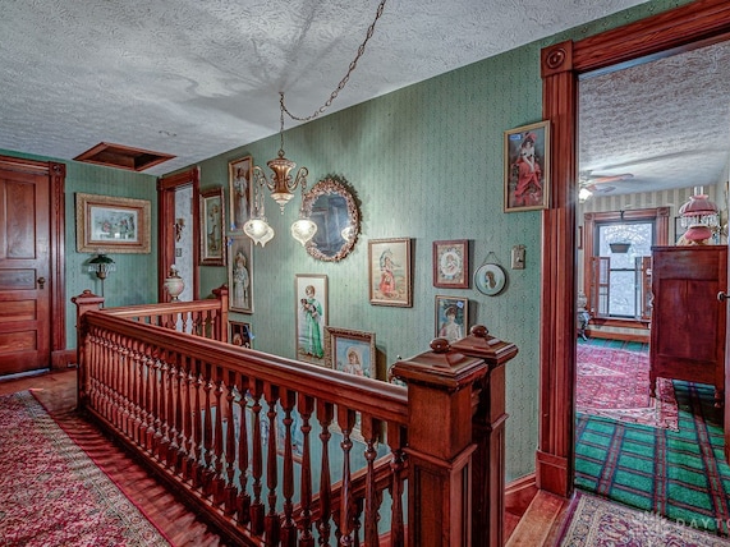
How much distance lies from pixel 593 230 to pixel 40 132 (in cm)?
804

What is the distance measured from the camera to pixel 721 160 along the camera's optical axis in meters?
4.63

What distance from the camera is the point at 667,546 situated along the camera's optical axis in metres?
1.65

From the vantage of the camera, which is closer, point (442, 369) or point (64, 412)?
point (442, 369)

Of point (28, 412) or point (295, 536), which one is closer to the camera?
point (295, 536)

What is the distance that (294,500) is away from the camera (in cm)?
385

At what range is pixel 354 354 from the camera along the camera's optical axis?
3377 mm

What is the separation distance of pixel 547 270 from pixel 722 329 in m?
2.04

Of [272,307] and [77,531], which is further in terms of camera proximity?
[272,307]

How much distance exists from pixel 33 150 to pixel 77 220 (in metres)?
0.88

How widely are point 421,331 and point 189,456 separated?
171 centimetres

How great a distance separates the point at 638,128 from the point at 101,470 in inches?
198

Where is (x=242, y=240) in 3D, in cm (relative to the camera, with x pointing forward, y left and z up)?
(452, 142, 38)

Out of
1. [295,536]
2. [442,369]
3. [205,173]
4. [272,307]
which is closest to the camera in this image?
[442,369]

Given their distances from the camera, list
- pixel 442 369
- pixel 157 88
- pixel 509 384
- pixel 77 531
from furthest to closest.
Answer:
pixel 157 88, pixel 509 384, pixel 77 531, pixel 442 369

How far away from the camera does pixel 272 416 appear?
149 centimetres

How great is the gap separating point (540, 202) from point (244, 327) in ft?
11.4

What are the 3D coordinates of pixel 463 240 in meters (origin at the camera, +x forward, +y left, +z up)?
(2.66, -0.68, 0.22)

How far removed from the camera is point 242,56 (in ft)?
8.20

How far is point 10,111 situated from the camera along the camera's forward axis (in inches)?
133

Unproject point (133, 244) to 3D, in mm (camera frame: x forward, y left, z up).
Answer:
(5454, 3213, 402)

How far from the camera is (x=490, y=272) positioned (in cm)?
252

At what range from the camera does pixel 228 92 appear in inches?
120
